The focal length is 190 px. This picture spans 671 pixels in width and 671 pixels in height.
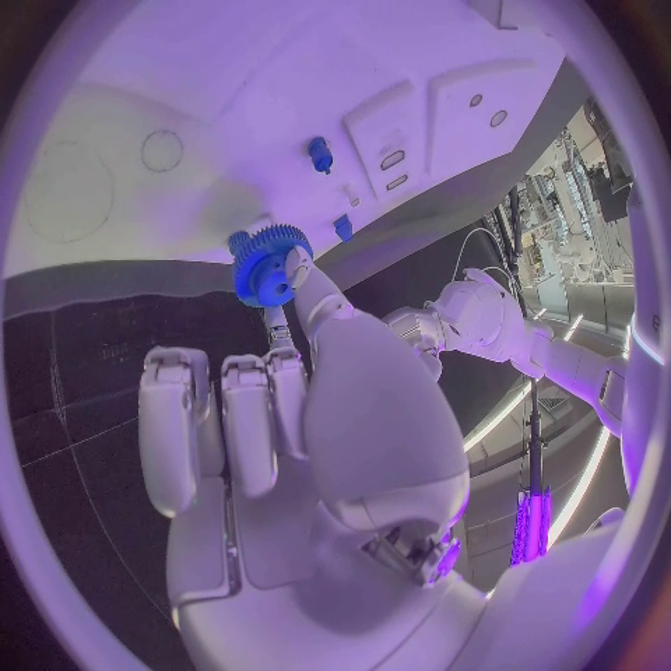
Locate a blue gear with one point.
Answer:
(269,264)

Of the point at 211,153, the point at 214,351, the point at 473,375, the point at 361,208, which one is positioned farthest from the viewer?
the point at 473,375

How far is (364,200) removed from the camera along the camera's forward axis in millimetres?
199

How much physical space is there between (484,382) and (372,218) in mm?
1285

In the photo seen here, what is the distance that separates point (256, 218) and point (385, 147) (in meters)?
0.121

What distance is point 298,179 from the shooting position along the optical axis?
13.3 cm

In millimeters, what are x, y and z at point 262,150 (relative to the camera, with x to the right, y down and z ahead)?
(-42, -94, 93)

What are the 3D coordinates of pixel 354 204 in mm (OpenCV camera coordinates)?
(26, -104, 170)

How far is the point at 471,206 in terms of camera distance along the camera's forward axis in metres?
0.320

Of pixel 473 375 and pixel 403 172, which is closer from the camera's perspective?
pixel 403 172

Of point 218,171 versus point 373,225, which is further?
point 373,225

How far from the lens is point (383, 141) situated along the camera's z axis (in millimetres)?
112

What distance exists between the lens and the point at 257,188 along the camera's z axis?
0.396ft

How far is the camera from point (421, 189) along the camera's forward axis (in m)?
0.207

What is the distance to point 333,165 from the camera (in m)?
0.132

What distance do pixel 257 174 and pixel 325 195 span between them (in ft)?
0.247

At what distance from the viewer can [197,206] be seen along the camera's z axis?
103 mm

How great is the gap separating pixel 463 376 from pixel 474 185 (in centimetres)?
103.3
